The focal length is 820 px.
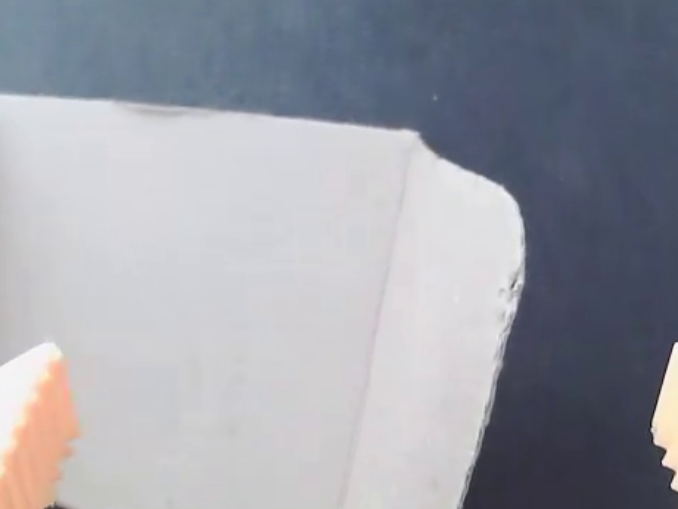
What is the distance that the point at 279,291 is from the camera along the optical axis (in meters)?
0.225

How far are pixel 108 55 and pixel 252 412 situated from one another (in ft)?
0.948

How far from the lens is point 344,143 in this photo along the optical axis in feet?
0.750

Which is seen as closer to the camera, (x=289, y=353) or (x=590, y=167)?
(x=289, y=353)

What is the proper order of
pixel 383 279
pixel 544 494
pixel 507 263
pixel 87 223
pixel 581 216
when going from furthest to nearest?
1. pixel 581 216
2. pixel 544 494
3. pixel 87 223
4. pixel 383 279
5. pixel 507 263

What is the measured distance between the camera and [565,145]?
354 mm

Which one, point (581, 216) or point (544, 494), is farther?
point (581, 216)

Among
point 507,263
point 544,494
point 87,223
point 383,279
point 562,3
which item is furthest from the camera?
point 562,3

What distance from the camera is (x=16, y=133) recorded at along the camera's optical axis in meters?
0.262

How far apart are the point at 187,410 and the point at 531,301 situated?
0.521ft

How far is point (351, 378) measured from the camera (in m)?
0.214

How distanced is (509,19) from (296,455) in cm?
26.8

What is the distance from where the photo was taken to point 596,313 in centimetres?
31.6

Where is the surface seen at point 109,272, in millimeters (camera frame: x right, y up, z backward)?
(-70, -6, -241)

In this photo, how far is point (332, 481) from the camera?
0.209m

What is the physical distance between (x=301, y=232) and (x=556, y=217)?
15.2 cm

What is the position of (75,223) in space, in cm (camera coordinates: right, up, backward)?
(-8.4, 1.0, -24.8)

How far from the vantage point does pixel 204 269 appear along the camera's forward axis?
9.16 inches

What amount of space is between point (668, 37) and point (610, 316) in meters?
0.158

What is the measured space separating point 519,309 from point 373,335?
0.127m

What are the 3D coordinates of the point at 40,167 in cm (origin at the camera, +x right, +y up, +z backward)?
(-10.1, 2.9, -25.6)

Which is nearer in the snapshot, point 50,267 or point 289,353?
point 289,353

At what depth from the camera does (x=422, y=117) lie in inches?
14.76
